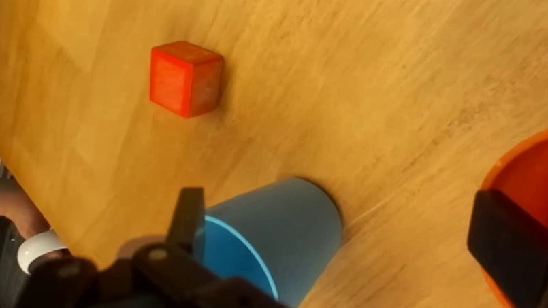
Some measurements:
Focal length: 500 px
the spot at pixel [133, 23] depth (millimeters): 350
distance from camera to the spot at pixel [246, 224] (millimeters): 238
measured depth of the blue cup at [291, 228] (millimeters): 256
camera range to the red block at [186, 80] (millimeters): 296
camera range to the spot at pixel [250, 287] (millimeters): 96
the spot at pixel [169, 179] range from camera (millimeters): 382
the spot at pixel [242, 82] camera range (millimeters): 308
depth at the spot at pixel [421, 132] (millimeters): 252
